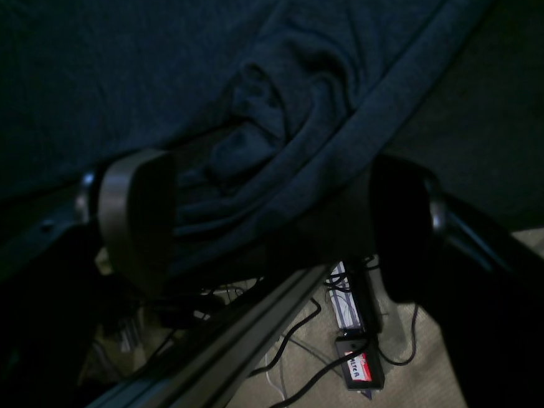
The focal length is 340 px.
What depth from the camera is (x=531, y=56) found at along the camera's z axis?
151 millimetres

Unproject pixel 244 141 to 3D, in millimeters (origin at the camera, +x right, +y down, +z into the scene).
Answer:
(-15, -34, 184)

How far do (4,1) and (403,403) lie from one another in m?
1.086

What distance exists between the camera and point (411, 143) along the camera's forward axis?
0.171 metres

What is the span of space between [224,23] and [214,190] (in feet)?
0.322

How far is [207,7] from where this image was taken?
20.5 centimetres

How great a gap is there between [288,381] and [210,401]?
2.590 ft

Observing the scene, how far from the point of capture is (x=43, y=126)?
0.864ft

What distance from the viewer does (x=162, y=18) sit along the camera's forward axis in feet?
0.712

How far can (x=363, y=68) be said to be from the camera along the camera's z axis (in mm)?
173

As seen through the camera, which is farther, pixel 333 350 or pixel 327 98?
pixel 333 350

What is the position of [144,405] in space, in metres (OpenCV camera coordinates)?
(-0.097, 0.154, 0.259)

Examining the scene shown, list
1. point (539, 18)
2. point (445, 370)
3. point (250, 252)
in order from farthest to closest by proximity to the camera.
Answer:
point (445, 370) > point (250, 252) > point (539, 18)

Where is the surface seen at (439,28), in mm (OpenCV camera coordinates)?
(74, -78, 152)

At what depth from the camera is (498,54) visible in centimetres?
15.5

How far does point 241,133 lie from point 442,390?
3.134 feet

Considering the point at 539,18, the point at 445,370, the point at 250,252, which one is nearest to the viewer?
the point at 539,18

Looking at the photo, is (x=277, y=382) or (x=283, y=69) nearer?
(x=283, y=69)

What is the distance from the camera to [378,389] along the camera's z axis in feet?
2.795

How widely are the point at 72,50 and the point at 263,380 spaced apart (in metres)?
1.035

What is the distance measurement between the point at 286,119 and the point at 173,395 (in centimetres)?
24.3

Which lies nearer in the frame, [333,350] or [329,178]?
[329,178]

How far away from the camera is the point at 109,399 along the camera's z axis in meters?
0.273
